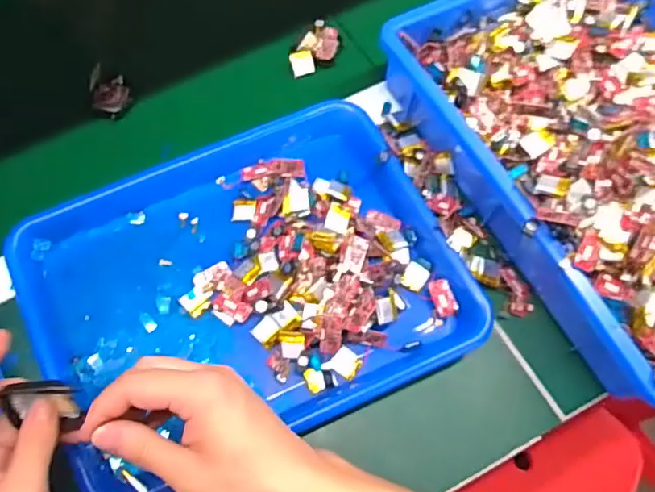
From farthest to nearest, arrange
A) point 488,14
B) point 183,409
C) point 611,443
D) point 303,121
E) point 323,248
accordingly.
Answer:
point 611,443
point 488,14
point 303,121
point 323,248
point 183,409

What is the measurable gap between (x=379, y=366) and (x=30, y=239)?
0.30 metres

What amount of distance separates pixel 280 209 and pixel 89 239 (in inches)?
6.56

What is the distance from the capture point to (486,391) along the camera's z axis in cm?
44.0

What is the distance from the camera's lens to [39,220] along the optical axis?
415 mm

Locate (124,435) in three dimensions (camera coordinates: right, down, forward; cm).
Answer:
(-10.9, 10.1, 26.8)

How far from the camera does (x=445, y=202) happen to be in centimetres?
46.8

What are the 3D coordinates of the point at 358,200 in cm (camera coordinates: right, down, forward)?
(2.4, -3.8, 48.3)

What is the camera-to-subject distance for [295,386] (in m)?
0.40

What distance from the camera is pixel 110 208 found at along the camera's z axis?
1.466ft

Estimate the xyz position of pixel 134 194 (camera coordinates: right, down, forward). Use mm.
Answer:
(-168, -44, 454)

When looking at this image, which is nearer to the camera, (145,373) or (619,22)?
(145,373)

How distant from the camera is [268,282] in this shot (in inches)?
16.70

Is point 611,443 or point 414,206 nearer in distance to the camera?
point 414,206

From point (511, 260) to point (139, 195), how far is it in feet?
1.04

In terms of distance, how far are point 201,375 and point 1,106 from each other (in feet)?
3.54

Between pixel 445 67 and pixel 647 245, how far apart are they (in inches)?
8.14

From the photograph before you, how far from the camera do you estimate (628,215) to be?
417mm

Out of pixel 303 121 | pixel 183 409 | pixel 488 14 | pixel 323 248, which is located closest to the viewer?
pixel 183 409

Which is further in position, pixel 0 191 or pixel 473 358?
pixel 0 191

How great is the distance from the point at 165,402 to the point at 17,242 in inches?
9.09

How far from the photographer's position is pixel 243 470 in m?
0.27

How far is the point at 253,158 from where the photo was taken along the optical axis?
1.598 ft
